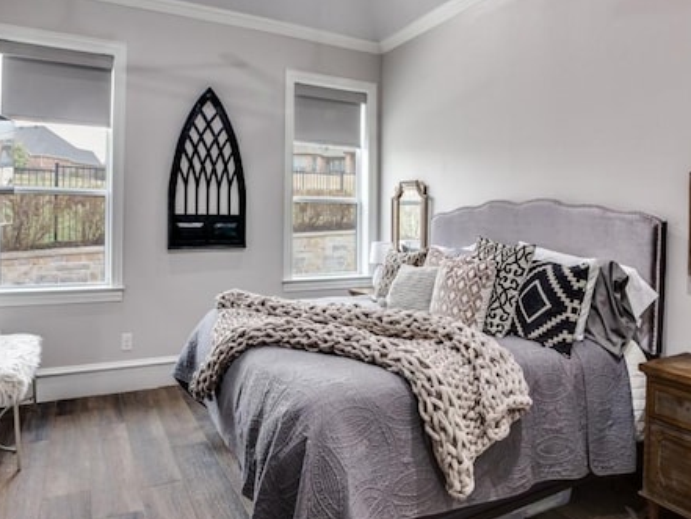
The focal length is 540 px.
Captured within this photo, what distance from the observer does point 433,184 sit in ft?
14.2

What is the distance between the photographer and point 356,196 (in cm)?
506

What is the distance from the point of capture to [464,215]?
12.8ft

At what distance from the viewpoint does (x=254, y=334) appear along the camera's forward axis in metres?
2.38

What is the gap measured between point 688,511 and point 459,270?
4.45ft

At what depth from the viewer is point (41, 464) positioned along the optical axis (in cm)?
293

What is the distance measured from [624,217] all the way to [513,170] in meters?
0.90

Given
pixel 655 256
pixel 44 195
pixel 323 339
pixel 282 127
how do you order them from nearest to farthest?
pixel 323 339 → pixel 655 256 → pixel 44 195 → pixel 282 127

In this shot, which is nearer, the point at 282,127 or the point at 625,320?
the point at 625,320

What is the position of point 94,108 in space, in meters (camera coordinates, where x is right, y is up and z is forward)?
(-1.82, 1.10, 3.86)

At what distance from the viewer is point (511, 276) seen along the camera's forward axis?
278 cm

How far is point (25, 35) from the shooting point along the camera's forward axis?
11.6 ft

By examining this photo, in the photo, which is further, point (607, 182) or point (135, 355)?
point (135, 355)

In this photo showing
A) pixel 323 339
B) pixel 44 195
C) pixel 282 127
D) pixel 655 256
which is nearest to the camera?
pixel 323 339

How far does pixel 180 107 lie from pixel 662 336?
349 cm

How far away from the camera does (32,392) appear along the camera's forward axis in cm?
336

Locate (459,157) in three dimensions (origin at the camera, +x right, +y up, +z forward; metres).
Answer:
(0.86, 0.77, 4.05)

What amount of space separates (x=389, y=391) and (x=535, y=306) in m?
1.04

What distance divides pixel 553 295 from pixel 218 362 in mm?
1565

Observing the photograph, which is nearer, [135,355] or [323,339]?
[323,339]

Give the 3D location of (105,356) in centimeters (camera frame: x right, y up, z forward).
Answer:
(-173, -69, 398)

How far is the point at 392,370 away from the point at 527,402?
0.55 meters

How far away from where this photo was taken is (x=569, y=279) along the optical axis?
2600mm
